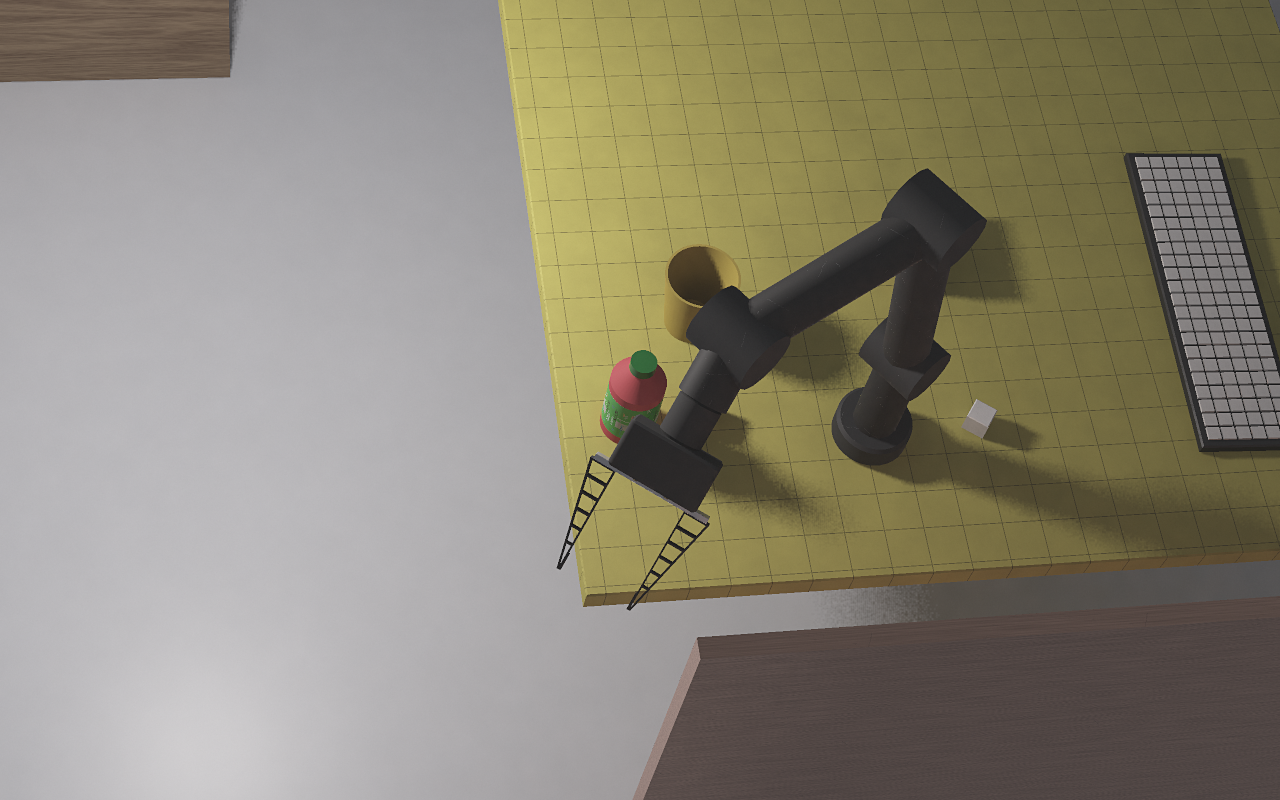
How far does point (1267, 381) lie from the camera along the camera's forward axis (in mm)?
2735

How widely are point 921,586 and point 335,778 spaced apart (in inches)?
35.49

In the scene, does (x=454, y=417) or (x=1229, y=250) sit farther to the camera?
(x=454, y=417)

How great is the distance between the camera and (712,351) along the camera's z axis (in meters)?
2.153

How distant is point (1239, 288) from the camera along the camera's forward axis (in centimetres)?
279.9

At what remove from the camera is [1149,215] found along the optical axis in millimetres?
2841

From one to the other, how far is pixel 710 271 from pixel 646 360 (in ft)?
0.691

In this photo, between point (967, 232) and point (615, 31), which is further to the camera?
point (615, 31)

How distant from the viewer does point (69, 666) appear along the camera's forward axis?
3055 millimetres

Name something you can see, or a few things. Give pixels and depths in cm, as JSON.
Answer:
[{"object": "block", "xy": [979, 418], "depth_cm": 263.1}, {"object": "keyboard", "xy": [1209, 299], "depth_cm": 278.3}]

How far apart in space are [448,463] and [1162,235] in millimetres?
1092

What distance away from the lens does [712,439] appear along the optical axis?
2.597 metres

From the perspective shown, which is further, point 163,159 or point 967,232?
point 163,159

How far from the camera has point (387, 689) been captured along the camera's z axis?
3.105 metres

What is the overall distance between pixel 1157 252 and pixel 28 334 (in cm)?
162.6

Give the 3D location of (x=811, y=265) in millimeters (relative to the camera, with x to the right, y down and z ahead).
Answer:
(164, -129, 2156)

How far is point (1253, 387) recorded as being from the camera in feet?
8.952

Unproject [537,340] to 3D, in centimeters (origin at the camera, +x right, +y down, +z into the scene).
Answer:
(-15.6, -9.1, 342.8)
